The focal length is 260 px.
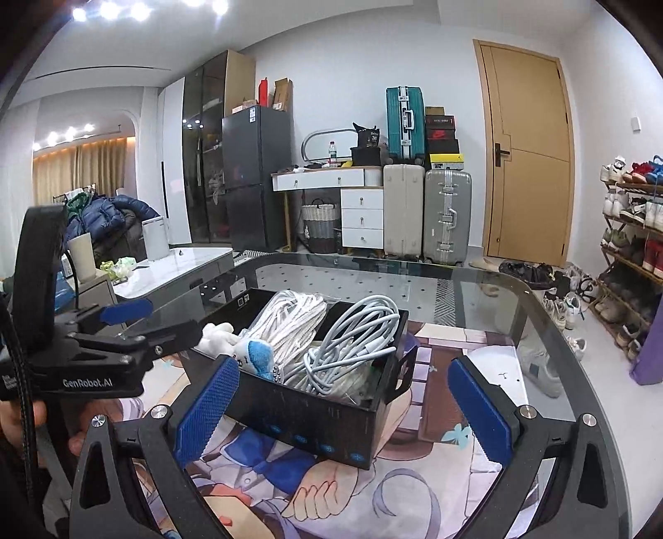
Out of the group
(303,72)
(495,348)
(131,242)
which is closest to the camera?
(495,348)

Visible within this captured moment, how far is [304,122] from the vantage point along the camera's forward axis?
7.072 ft

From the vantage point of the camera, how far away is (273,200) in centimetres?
221.8

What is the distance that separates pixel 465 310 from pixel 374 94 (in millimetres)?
2327

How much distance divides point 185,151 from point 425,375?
3321 mm

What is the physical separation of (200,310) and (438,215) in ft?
5.439

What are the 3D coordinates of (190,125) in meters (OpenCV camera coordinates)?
(-1.805, -1.914, 2.132)

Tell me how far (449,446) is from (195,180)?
3203 mm

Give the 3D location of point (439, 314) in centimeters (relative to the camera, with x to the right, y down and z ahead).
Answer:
(15.8, 4.4, 39.7)

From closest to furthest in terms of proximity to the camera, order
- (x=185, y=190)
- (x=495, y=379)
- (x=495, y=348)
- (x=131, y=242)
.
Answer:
(x=495, y=379) < (x=495, y=348) < (x=131, y=242) < (x=185, y=190)

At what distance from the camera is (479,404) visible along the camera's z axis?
0.238 feet

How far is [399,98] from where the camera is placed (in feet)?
4.799

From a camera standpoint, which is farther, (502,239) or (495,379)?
(502,239)

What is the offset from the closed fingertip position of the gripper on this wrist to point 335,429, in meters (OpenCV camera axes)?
(-0.006, 0.050, 0.008)

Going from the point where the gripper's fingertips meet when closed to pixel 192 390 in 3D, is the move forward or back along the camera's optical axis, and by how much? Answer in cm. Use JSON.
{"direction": "back", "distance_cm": 5.6}

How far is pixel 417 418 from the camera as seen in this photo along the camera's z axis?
0.193 meters

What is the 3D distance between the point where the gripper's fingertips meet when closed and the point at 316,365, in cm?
4.2

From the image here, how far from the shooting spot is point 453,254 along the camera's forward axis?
1.743 m

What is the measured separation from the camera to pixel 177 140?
222.6 centimetres

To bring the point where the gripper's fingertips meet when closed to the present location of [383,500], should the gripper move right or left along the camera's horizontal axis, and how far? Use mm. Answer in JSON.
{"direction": "right", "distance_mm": 26}

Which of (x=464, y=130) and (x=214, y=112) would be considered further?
(x=214, y=112)

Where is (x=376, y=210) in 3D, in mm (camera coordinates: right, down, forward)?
(247, -585, 1873)

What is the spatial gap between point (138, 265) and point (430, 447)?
1484mm

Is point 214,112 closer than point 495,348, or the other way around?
point 495,348

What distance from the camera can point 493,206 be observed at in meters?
1.897

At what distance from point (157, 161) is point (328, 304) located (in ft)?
12.110

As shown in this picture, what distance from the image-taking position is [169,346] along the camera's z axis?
0.124 metres
